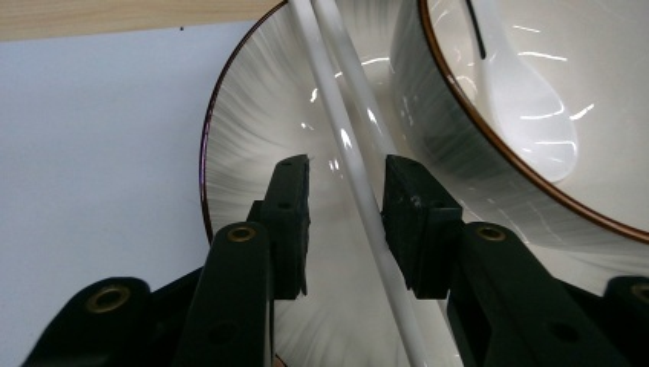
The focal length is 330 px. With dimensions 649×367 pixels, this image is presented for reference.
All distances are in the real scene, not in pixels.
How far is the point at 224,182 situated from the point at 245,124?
0.083ft

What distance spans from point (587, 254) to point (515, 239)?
0.091 meters

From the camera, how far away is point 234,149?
11.7 cm

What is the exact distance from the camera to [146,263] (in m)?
0.121

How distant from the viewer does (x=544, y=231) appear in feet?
0.277

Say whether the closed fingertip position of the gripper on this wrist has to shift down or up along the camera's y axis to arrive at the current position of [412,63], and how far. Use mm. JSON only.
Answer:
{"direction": "up", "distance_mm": 33}

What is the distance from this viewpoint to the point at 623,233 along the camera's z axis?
0.231 ft

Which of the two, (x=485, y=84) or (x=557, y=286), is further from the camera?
(x=485, y=84)

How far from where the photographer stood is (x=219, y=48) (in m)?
0.153

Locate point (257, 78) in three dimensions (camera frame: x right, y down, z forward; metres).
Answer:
(-0.025, -0.040, 0.125)

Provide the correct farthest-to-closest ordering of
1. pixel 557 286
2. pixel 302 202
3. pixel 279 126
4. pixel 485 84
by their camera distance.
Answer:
pixel 279 126 → pixel 485 84 → pixel 302 202 → pixel 557 286

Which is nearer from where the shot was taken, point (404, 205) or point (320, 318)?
point (404, 205)

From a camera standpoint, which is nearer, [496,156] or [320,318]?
[496,156]

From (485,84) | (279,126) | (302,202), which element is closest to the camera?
(302,202)

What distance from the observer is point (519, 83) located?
0.121m

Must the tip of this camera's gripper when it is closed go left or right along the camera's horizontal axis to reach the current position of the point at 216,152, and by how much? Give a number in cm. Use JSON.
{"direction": "left", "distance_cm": 4.5}

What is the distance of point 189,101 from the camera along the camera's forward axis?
0.467 feet

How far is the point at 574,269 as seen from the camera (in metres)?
0.134

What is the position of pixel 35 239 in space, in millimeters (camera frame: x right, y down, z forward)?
(-103, 20, 118)

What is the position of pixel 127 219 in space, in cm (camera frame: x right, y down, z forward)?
(-7.4, 1.3, 12.5)

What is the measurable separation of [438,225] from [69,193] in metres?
0.132

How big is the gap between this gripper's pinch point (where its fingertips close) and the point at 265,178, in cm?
3.6

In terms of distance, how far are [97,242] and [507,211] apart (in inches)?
5.36

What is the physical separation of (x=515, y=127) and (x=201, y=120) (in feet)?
0.408

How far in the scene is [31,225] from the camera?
119 mm

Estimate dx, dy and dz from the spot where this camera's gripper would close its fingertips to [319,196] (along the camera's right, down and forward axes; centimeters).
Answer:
(-1.2, 0.3, 1.9)

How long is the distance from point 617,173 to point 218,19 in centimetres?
18.6
